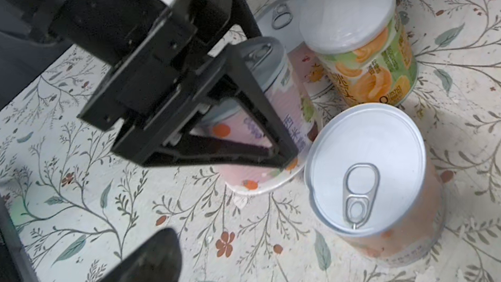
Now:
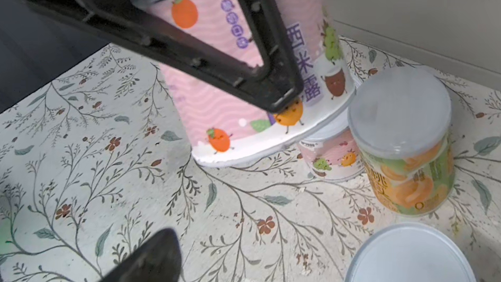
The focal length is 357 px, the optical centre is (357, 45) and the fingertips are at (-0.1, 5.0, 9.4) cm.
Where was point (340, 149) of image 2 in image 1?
[304, 65]
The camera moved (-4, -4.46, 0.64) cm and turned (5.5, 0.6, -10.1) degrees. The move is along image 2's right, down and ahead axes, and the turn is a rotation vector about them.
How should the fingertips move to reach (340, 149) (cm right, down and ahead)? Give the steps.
Same point in image 1: (304, 65)
Lens distortion: small, but non-square pixels can throw off triangulation
Depth by eye ≈ 30.2 cm
Right of the camera ≈ -1.5 cm
Down from the camera ≈ 8.2 cm
Offset = (right, down, depth) − fingertips = (-1.5, 8.2, 30.2) − (-0.1, 5.0, 9.4) = (-1.4, 3.2, 20.8) cm
Would closing now pinch that exact spot? no
